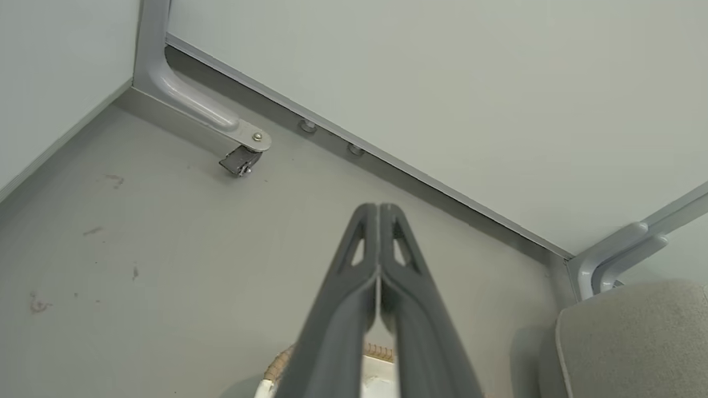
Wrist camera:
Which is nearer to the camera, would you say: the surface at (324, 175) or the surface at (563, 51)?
the surface at (563, 51)

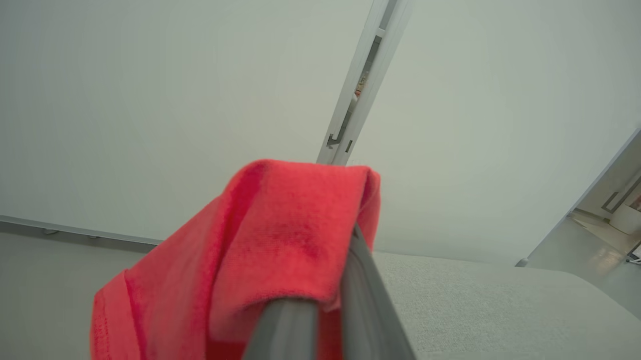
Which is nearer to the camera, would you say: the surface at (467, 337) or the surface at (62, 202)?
the surface at (467, 337)

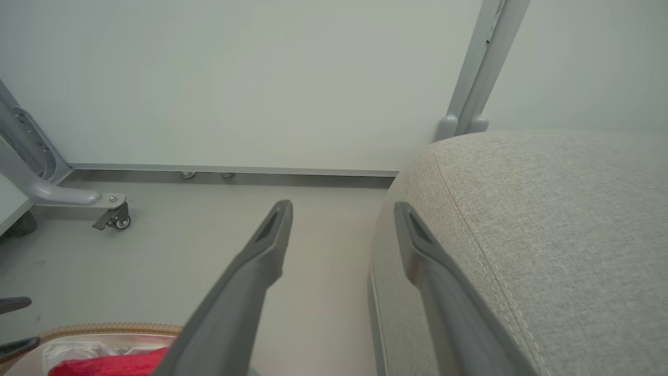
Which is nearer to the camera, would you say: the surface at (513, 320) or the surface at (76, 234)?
the surface at (513, 320)

